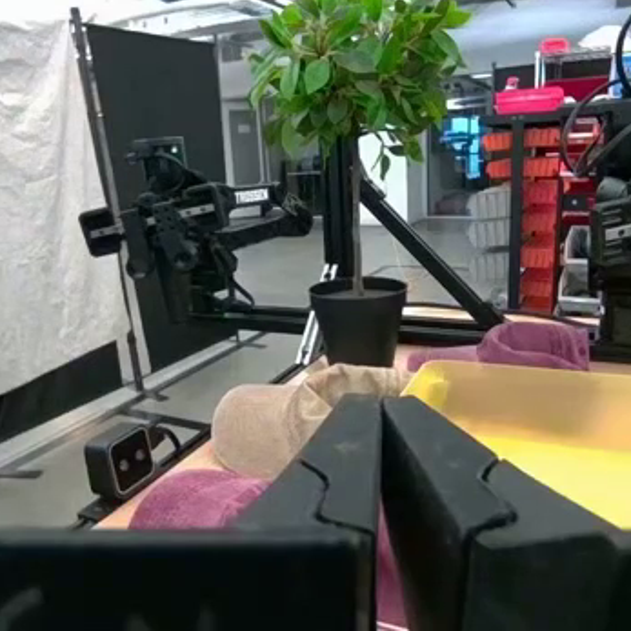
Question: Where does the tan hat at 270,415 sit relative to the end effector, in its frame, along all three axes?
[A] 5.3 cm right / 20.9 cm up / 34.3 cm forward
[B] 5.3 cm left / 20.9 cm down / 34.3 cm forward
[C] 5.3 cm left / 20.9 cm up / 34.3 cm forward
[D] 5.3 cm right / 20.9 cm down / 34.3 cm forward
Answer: [B]

